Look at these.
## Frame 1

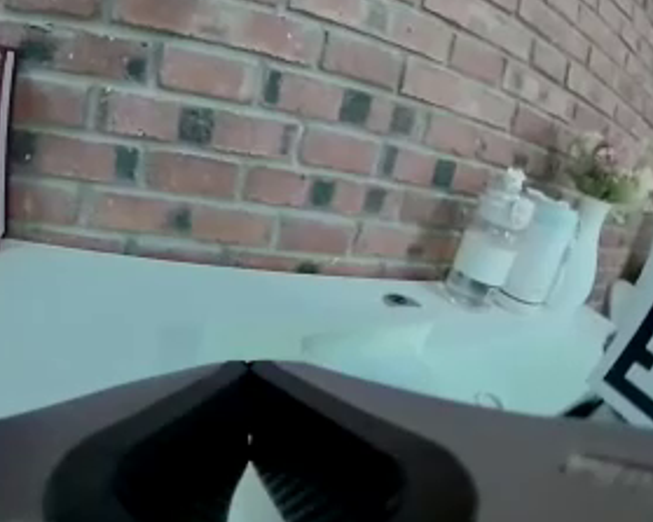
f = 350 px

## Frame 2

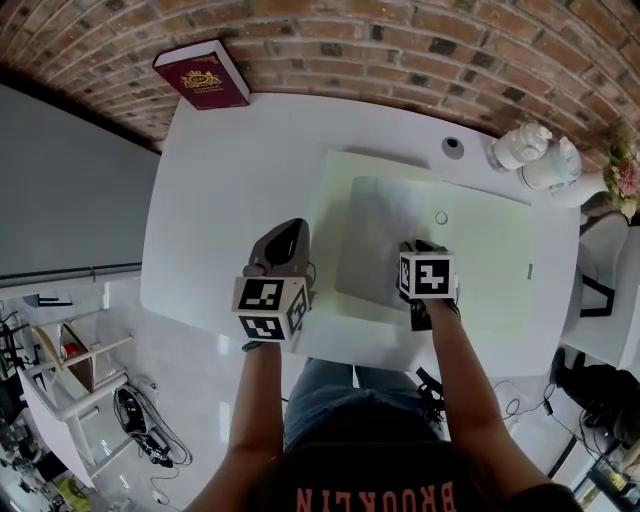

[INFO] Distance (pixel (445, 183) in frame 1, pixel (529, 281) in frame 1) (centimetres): 19.7
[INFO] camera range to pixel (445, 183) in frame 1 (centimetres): 53.8
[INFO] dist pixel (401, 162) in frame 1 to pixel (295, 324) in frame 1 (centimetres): 26.5
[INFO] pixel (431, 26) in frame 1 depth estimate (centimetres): 40.7
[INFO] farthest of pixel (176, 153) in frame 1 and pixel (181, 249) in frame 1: pixel (181, 249) in frame 1
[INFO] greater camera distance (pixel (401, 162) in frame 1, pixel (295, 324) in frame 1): pixel (401, 162) in frame 1
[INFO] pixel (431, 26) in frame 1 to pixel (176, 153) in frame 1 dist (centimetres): 37.1
